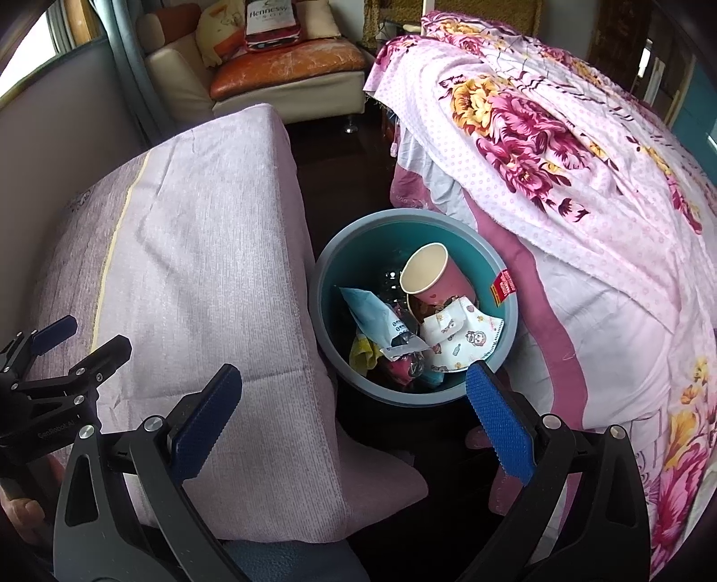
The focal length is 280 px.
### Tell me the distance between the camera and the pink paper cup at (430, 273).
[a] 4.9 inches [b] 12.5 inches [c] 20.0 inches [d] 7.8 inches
[b] 12.5 inches

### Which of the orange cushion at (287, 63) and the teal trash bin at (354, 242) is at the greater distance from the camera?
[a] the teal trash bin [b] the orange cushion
[b] the orange cushion

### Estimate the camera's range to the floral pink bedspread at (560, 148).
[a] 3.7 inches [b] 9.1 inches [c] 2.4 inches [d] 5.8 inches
[b] 9.1 inches

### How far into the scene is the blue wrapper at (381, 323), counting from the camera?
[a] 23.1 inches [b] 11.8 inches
[b] 11.8 inches

